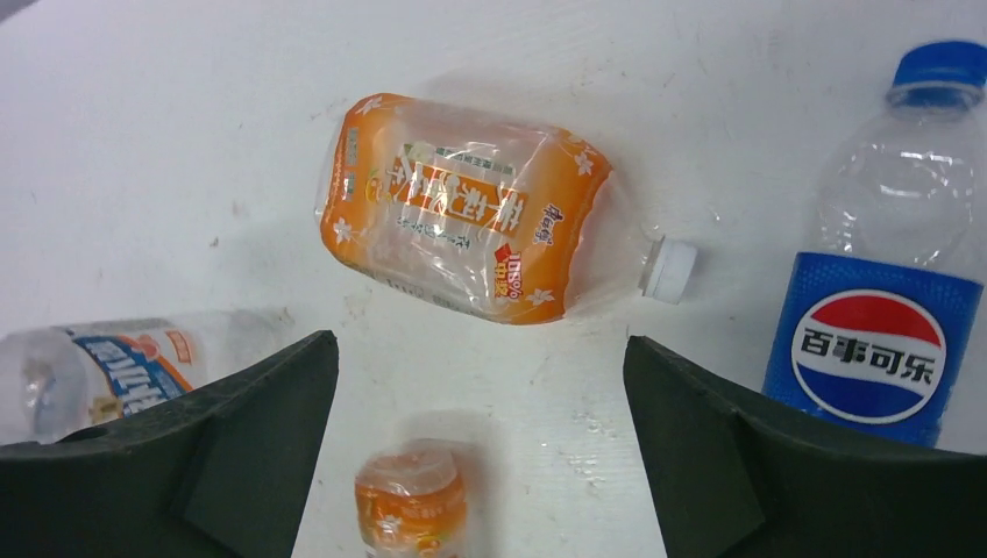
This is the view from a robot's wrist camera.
the bottle at x=470, y=212 width across: 95 millimeters
the white cap at x=669, y=272 major axis length: 29 millimeters
the white cap at x=669, y=272 width estimate: 21 millimeters
the bottle at x=470, y=212 length: 201 millimeters
viewer distance to the blue cap at x=948, y=61: 208 millimeters
the bottle at x=470, y=212 to the white cap at x=669, y=272 dist: 101 millimeters
